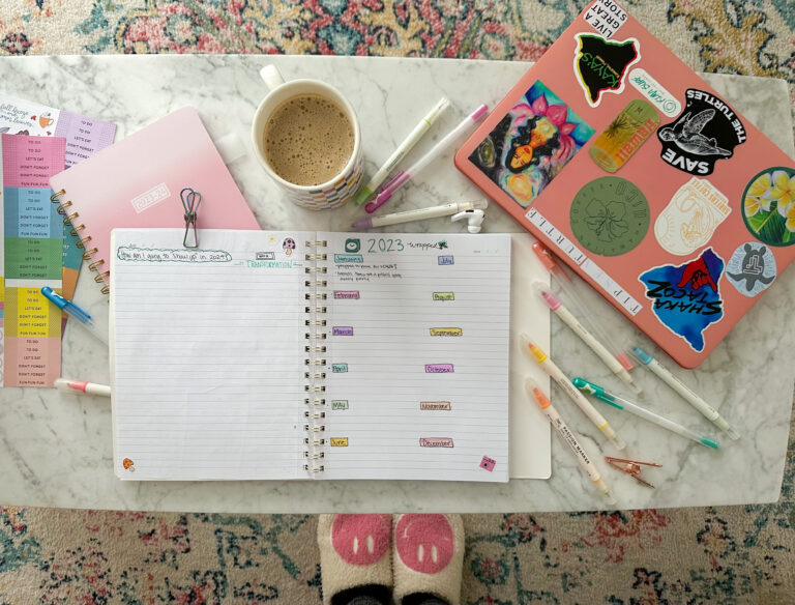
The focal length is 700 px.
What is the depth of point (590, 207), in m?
0.637
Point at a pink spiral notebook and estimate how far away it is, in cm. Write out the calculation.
Position in the image: (149, 185)
Endpoints: (60, 210), (224, 165)
Span in the image = √((224 − 60)² + (210 − 165)²) = 170 px
True span ≈ 15.7 cm
Distance = focal length × true span / span in the image = 700 × 15.7 / 170 = 64.6 cm
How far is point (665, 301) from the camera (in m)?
0.638
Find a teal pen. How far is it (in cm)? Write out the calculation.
Position in the image: (642, 412)
Endpoints: (571, 380), (717, 447)
Span in the image = √((717 − 571)² + (447 − 380)²) = 161 px
True span ≈ 15.0 cm
Distance = focal length × true span / span in the image = 700 × 15.0 / 161 = 65.2 cm
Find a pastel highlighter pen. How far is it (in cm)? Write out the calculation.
Position in the image: (568, 438)
Endpoints: (526, 378), (614, 503)
Span in the image = √((614 − 526)² + (503 − 378)²) = 153 px
True span ≈ 14.1 cm
Distance = focal length × true span / span in the image = 700 × 14.1 / 153 = 64.5 cm
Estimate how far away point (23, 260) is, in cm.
65.6
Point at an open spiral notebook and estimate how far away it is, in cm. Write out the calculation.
Position in the image: (312, 356)
Endpoints: (113, 350), (507, 359)
Span in the image = √((507 − 113)² + (359 − 350)²) = 394 px
True span ≈ 36.1 cm
Distance = focal length × true span / span in the image = 700 × 36.1 / 394 = 64.1 cm
